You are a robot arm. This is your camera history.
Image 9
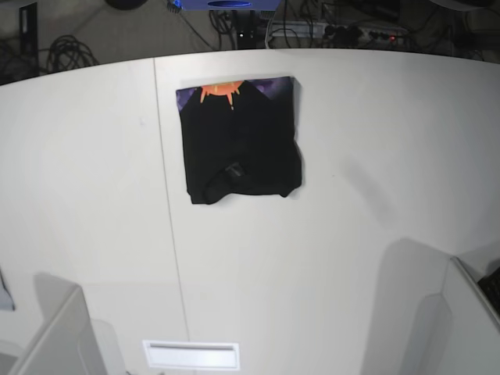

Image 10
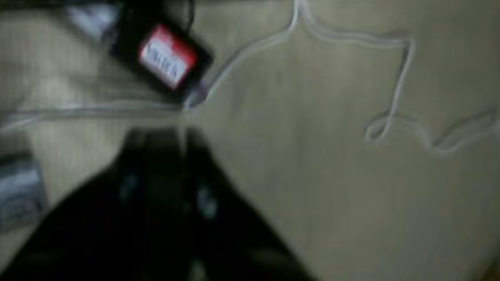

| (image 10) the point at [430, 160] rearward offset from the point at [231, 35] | 369 millimetres |
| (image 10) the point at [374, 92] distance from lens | 1061 millimetres |
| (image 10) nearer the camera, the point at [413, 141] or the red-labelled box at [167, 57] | The red-labelled box at [167, 57] |
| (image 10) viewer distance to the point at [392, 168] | 1154 millimetres |
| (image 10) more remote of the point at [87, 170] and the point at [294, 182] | The point at [294, 182] |
